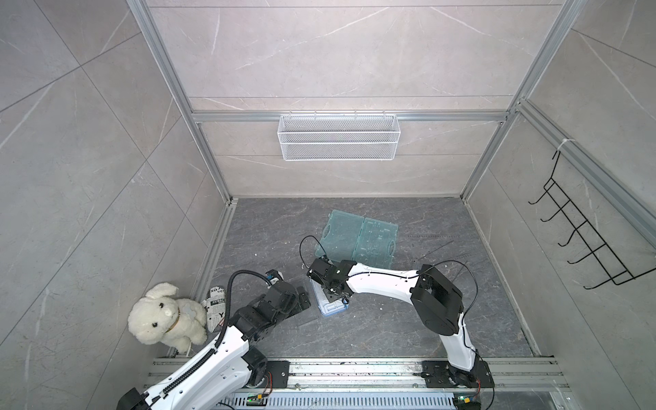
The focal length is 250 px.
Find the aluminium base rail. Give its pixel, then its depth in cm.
(305, 374), 76.5 cm
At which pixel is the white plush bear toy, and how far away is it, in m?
(184, 324), 0.762 m
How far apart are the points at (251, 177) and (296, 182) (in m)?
0.208
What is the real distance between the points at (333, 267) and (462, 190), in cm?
88.8
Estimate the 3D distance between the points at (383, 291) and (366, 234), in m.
0.519
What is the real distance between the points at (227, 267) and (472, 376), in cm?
88.2
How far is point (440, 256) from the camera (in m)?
1.024
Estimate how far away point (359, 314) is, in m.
0.872
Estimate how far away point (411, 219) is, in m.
1.144
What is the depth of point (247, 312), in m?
0.580
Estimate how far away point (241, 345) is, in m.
0.525
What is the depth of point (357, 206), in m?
1.200
